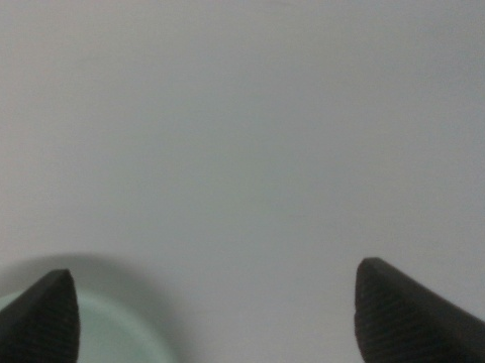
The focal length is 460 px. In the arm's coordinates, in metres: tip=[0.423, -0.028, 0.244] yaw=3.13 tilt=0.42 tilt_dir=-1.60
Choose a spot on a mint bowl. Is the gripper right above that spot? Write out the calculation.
Mint bowl: at (100, 328)
Where the gripper would land: (212, 239)
Offset right in the picture ≈ -0.083 m
Offset up in the picture ≈ -0.060 m
Picture right, in the arm's axes = (cos(yaw), sin(yaw)) = (cos(3.13), sin(3.13)) = (-1.000, 0.012)
Picture up, in the arm's axes = (-sin(yaw), cos(yaw)) = (-0.012, -1.000)
Move = offset right × picture right + offset up × picture up = -0.083 × (-1.000, 0.012) + (-0.060) × (-0.012, -1.000) = (0.084, 0.059) m
Target = tip + move = (0.423, -0.028) + (0.084, 0.059) = (0.507, 0.031) m
Length of the move = √(0.084² + 0.059²) = 0.103 m
Lined up (within 0.02 m)? 0.103 ≥ 0.02, so no
